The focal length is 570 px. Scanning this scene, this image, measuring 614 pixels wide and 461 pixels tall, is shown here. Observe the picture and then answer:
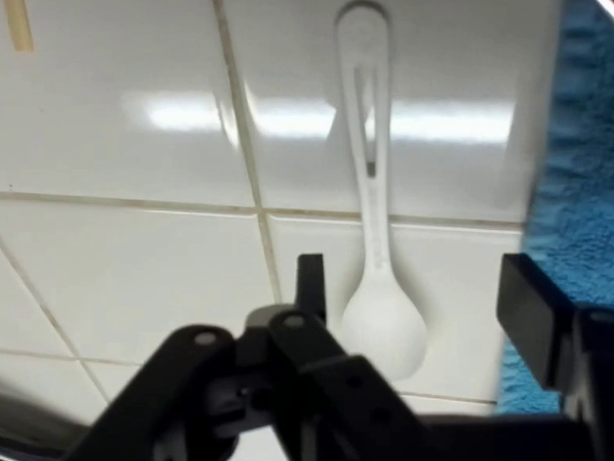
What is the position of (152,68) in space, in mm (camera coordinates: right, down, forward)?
(-42, -44, 154)

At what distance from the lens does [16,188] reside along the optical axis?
7.94 inches

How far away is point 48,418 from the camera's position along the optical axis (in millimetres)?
354

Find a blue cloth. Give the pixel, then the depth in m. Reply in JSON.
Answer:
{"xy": [611, 205], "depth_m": 0.156}

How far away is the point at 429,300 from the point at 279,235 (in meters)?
0.06

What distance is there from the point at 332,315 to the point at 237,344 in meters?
0.11

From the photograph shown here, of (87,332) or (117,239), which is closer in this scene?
(117,239)

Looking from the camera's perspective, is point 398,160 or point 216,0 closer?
point 216,0

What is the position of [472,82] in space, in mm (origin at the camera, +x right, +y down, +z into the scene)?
(41, -37, 141)

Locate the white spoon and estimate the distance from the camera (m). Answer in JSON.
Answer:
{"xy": [384, 315], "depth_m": 0.218}

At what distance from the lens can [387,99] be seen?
148 mm

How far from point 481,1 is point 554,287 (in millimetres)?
70

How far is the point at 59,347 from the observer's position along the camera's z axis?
286mm

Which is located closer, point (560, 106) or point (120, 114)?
point (560, 106)

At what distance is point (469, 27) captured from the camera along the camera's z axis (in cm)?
13.1

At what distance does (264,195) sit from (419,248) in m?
0.05

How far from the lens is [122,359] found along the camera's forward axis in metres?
0.28

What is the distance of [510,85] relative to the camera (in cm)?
14.0

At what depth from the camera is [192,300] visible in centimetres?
23.5
